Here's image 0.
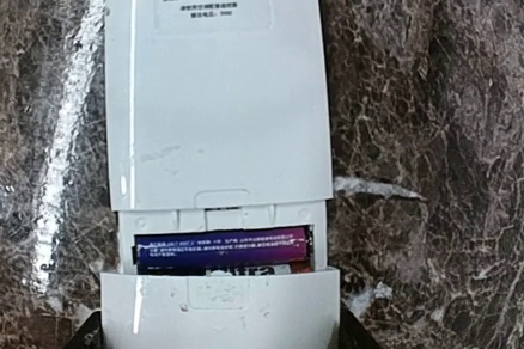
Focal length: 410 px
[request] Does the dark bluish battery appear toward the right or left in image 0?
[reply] left
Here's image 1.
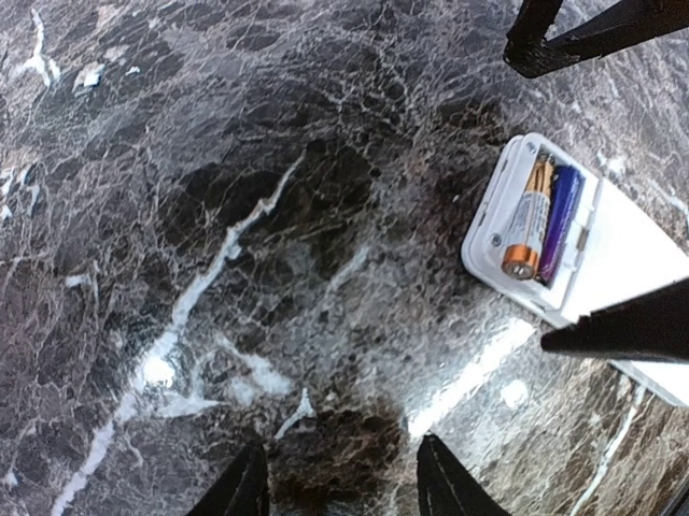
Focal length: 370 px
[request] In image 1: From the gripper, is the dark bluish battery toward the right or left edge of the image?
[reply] right
